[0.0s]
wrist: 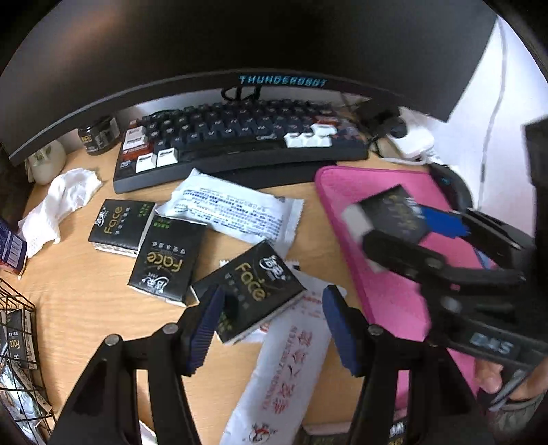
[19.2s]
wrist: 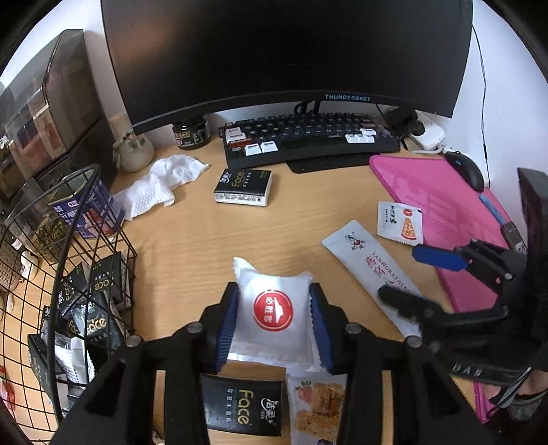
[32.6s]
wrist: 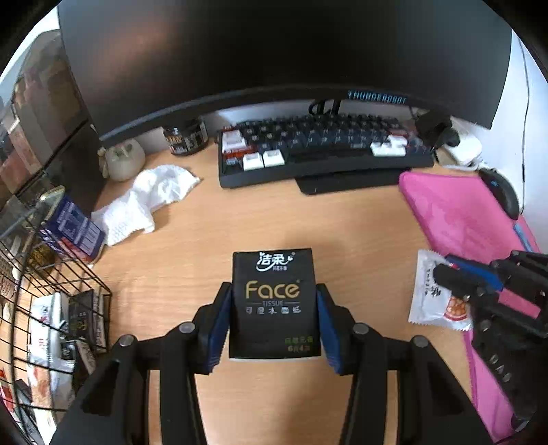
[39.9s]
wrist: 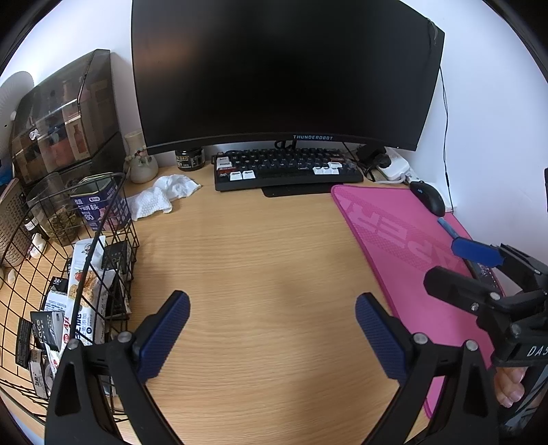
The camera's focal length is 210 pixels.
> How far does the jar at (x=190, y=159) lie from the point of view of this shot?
I'd say 39.0 cm.
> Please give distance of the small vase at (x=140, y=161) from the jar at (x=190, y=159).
Estimated: 10.6 cm.
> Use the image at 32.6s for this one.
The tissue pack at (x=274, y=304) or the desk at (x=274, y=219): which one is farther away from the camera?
The desk, it's more distant.
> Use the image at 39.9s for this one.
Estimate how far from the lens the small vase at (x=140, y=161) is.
It's about 34.5 cm away.
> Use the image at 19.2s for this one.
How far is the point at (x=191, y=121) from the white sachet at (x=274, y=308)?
31.1 cm
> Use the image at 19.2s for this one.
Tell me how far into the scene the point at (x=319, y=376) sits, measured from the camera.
That's 11.9 cm.
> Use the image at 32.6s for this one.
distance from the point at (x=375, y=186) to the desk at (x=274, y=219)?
It's about 12.3 cm.
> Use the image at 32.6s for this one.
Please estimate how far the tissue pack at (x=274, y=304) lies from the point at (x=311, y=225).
Just about 10.4 cm.
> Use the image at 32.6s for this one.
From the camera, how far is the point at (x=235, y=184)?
The point at (x=235, y=184) sits about 21.8 cm away.
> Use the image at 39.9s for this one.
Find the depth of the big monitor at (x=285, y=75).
Roughly 23.3 cm.
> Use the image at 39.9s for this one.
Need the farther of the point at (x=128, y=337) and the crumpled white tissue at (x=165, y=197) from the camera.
The crumpled white tissue at (x=165, y=197) sits farther back.
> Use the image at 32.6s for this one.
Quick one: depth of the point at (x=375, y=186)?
It's about 21.7 cm away.
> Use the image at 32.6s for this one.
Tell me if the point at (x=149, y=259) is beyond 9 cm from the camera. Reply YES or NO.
YES
